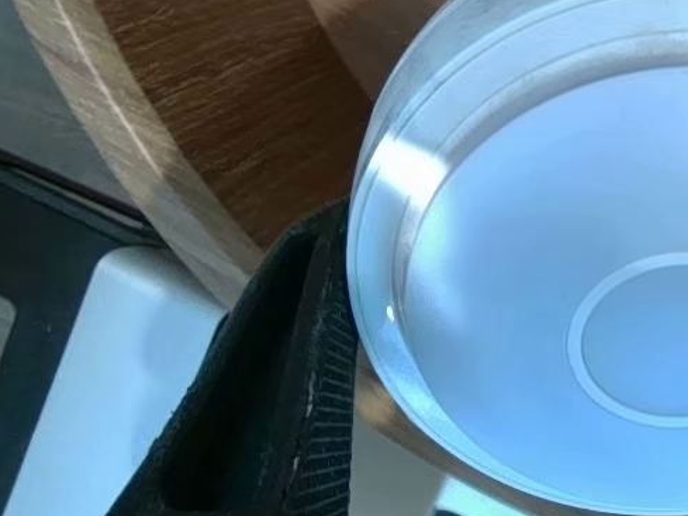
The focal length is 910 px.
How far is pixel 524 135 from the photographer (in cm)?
8.3

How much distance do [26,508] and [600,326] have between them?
14.10 inches

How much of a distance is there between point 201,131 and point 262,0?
66mm

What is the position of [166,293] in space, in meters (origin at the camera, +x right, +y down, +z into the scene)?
(-0.062, 0.013, 0.352)

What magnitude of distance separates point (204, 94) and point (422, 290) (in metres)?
0.161

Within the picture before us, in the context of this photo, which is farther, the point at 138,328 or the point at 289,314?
the point at 138,328

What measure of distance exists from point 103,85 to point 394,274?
0.145 metres

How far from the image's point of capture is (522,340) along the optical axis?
0.308ft

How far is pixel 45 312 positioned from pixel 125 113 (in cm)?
17.3

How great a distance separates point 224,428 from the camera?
8.8cm

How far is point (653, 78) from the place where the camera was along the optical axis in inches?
3.02

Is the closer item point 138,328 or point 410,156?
point 410,156

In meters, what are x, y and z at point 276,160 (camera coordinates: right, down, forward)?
(-0.017, -0.026, 0.252)

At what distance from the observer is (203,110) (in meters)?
0.241

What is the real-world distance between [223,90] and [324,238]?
6.17 inches

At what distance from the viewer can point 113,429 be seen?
0.373 metres

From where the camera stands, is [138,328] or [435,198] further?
[138,328]

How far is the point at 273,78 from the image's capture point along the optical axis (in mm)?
271

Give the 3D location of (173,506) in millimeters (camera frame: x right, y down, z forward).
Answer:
(-13, 20, 79)

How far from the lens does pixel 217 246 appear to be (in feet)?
0.738

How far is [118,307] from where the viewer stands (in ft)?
1.178
